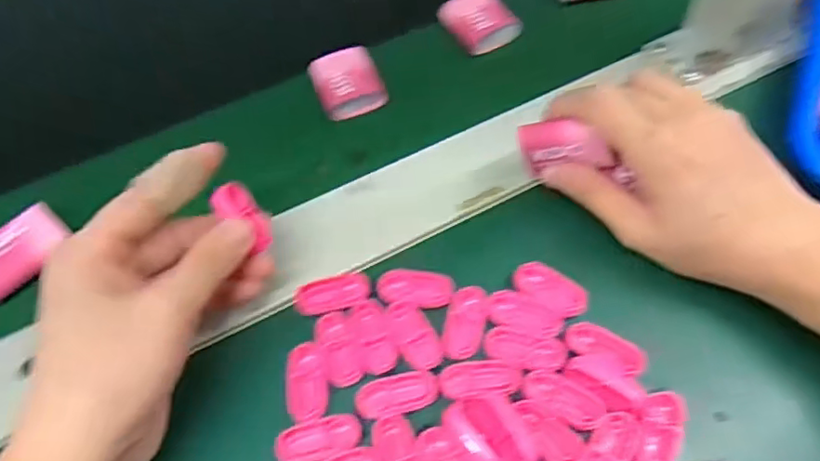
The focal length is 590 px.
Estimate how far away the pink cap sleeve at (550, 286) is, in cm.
28.0
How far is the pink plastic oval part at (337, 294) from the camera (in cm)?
28.6
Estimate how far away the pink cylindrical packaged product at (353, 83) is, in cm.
36.1
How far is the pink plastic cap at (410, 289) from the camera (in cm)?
28.5
